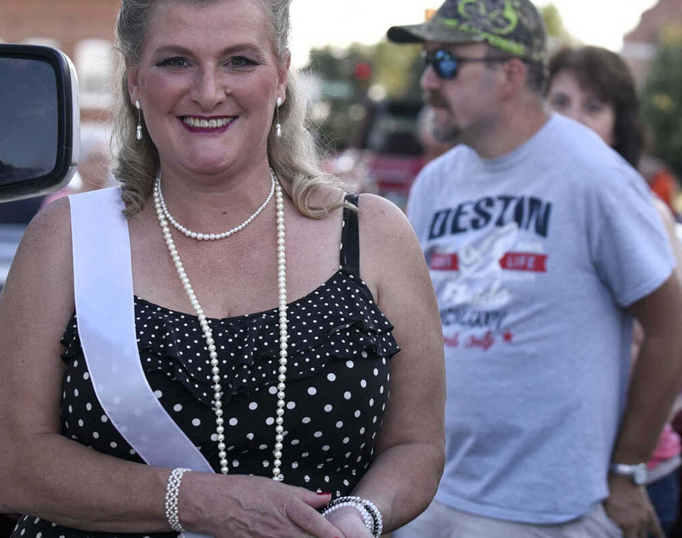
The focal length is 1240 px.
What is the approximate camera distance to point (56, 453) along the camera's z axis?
2.04 metres

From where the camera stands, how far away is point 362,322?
2164 millimetres

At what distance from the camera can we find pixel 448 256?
3480 mm

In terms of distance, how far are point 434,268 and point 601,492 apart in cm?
77

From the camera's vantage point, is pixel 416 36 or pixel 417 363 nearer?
pixel 417 363

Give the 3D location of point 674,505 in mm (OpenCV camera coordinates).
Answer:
(977, 692, 3666)

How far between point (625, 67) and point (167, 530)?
3.05 metres

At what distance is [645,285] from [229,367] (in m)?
1.49

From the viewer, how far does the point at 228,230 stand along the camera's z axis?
7.42 ft

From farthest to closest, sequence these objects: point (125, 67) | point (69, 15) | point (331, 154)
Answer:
1. point (69, 15)
2. point (331, 154)
3. point (125, 67)

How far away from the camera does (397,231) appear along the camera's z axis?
2.36m

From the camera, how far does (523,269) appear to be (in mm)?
3288

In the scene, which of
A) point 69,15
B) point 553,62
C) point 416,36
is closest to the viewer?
point 416,36

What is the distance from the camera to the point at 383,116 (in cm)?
2879

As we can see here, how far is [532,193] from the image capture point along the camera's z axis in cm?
334

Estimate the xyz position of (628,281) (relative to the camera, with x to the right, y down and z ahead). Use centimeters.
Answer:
(74, 3, 322)

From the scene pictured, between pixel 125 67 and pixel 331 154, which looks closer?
pixel 125 67

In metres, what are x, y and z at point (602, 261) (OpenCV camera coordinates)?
(0.68, -0.02, 3.25)

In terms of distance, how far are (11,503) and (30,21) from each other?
177ft

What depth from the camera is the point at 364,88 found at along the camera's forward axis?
3475cm

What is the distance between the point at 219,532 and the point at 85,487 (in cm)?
23

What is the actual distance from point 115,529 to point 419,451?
0.58 metres
